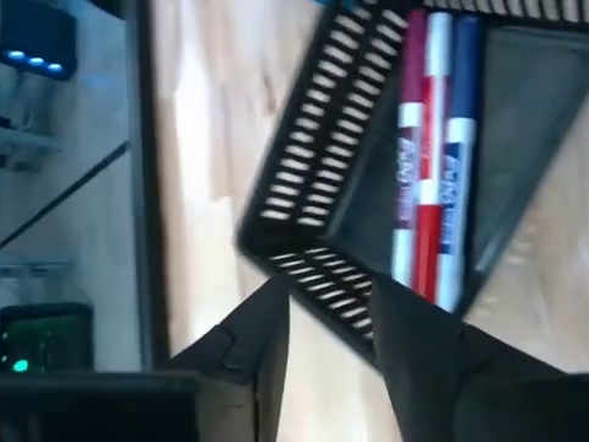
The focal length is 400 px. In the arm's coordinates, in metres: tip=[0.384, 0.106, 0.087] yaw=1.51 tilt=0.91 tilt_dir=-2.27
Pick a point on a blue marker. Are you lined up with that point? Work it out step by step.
Blue marker: pixel (469, 30)
Going straight down, the gripper lands at: (461, 289)
Gap right in the picture ≈ 0.011 m
Gap up in the picture ≈ 0.113 m
Picture right, in the arm's axes = (cos(yaw), sin(yaw)) = (cos(1.51), sin(1.51)) = (0.061, 0.998)
Picture up, in the arm's axes = (-sin(yaw), cos(yaw)) = (-0.998, 0.061)
Move = gap right · picture right + gap up · picture up = 0.011 · (0.061, 0.998) + 0.113 · (-0.998, 0.061) = (-0.112, 0.018) m
Target = tip + move = (0.384, 0.106) + (-0.112, 0.018) = (0.272, 0.124) m
Length of the move = √((-0.112)² + 0.018²) = 0.113 m
Lined up (within 0.02 m)? 0.113 ≥ 0.02, so no
